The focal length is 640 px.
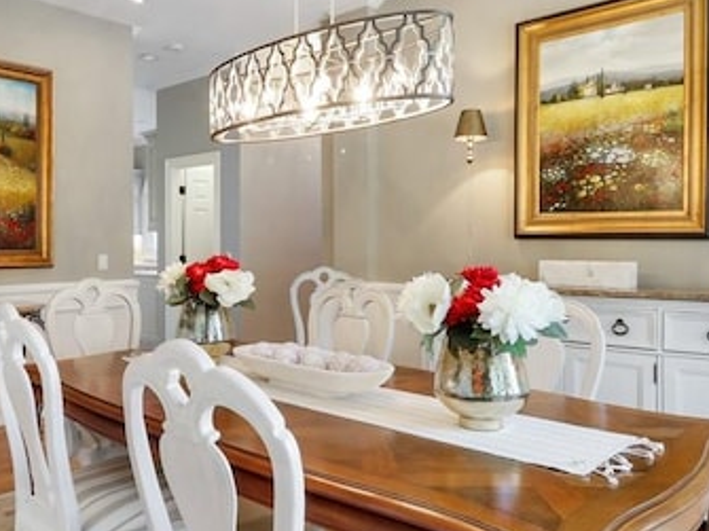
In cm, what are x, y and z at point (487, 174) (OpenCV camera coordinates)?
(78, -55, 387)

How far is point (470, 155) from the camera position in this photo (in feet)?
12.7

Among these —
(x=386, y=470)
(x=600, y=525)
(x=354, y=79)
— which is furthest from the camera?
(x=354, y=79)

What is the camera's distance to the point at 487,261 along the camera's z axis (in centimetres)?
388

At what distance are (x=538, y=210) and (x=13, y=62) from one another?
344 centimetres

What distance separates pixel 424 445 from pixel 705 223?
2.22 meters

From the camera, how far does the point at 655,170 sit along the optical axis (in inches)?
126

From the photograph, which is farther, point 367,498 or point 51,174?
point 51,174

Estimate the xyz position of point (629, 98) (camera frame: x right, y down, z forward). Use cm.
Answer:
(135, -83, 327)

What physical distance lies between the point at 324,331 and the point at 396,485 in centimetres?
180

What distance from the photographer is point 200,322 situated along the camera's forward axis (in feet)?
7.46

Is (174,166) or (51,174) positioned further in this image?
(174,166)

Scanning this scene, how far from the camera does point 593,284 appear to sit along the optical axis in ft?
10.7

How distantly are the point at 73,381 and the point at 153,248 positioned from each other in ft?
20.8

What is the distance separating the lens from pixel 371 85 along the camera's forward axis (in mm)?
2062

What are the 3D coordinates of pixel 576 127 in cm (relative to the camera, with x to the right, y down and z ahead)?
(115, -73, 344)

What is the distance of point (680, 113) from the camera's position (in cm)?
312

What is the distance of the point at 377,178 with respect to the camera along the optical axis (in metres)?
4.42

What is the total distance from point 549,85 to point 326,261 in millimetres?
1984

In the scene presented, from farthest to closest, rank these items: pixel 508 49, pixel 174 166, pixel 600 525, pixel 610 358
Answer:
pixel 174 166 → pixel 508 49 → pixel 610 358 → pixel 600 525

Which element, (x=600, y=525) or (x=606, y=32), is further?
(x=606, y=32)

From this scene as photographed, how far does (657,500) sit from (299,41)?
1631mm

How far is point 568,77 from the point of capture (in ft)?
11.4
